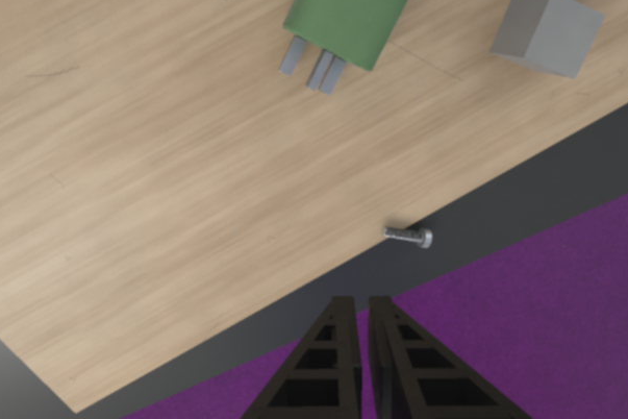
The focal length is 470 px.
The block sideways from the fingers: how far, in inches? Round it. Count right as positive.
+4
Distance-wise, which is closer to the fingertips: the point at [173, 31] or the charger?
charger
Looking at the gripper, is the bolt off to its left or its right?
right
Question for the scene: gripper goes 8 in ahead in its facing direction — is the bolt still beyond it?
Nope.
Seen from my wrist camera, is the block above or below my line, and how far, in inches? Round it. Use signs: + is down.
-4
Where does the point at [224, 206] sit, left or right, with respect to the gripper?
left
